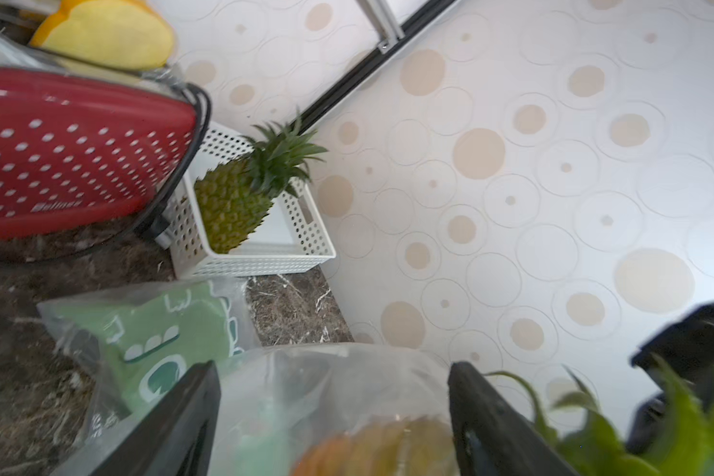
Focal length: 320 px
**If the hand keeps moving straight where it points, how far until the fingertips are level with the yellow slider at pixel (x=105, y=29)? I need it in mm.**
Around 235 mm

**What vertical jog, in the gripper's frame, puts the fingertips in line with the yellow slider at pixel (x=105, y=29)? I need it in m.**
0.081 m up

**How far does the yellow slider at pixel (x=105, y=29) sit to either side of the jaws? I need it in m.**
0.187 m left

